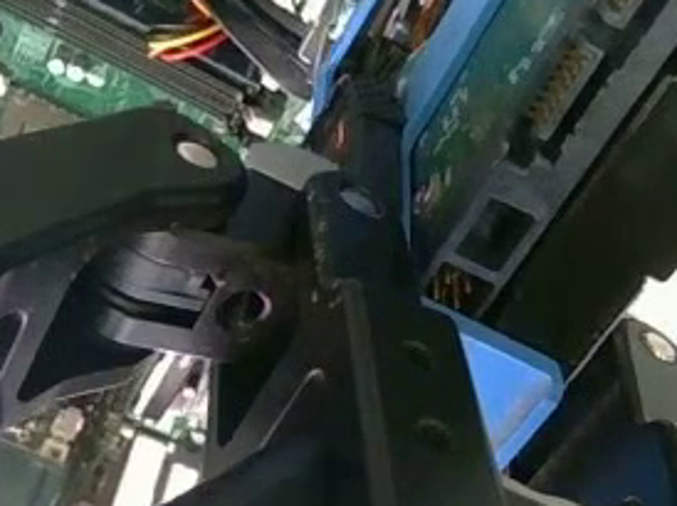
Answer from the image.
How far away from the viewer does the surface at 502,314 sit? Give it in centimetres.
12.5cm
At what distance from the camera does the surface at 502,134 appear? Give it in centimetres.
11.4cm
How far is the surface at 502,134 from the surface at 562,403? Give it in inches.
1.3in
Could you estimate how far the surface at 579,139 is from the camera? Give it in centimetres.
11.2cm
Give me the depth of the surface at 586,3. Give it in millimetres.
106mm
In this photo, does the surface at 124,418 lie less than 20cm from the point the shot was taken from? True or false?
false
